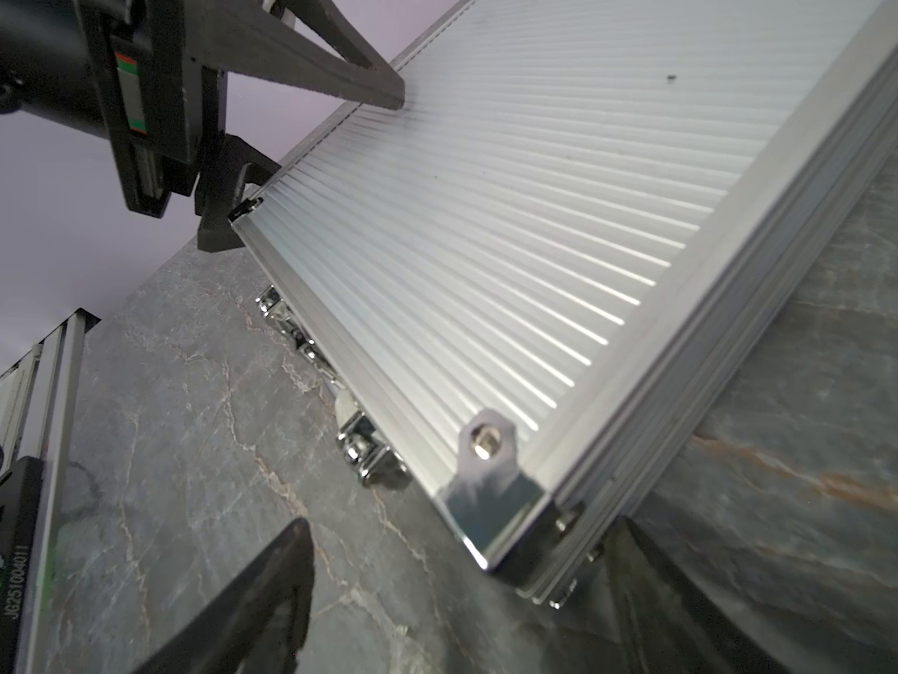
Q: Does the ray from the fingers go within 1 inch of the latches located at (370, 456)? (Y/N)
A: N.
Q: Give the along-axis distance from the fingertip plane to the latches located at (370, 456). In inches, please. A rough figure will do. Just the number.
A: 2
